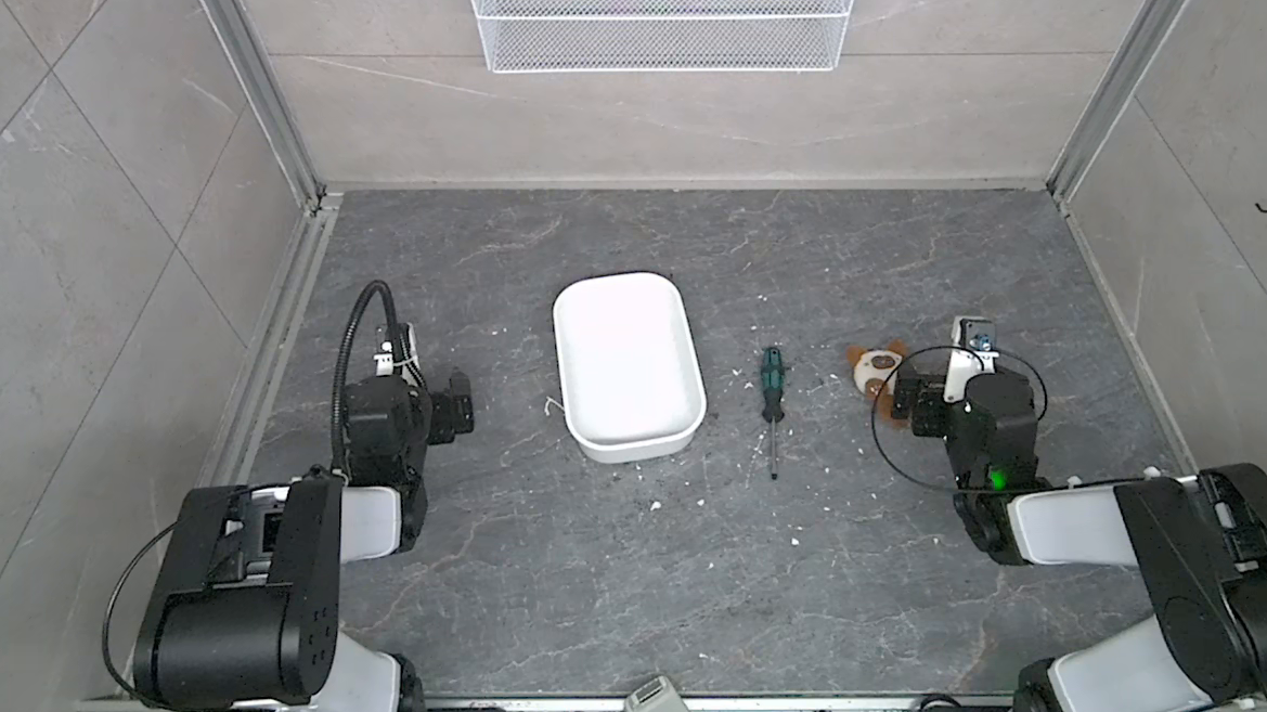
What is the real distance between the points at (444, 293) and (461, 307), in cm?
3.7
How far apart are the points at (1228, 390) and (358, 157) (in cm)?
121.8
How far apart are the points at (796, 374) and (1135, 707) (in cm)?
51.1
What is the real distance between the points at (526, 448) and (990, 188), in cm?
82.8
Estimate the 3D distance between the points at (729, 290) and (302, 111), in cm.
67.4
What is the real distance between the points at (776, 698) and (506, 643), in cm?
27.8
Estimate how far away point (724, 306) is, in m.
1.09
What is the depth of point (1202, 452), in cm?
99.7
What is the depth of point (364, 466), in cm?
73.2
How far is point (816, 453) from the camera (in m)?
0.95
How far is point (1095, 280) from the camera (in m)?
1.19
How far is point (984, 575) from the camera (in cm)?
86.3
